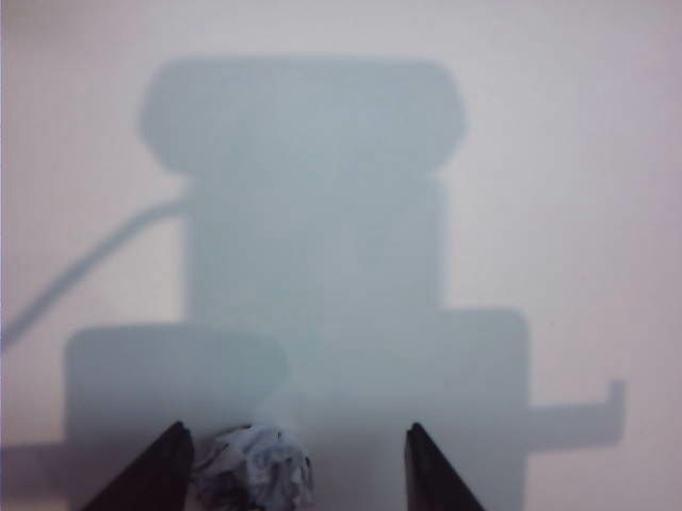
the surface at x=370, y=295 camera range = 13.4 cm
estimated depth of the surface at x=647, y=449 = 14.8 cm
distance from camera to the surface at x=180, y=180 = 12.6 cm
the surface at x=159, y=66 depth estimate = 12.5 cm
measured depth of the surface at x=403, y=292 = 13.6 cm
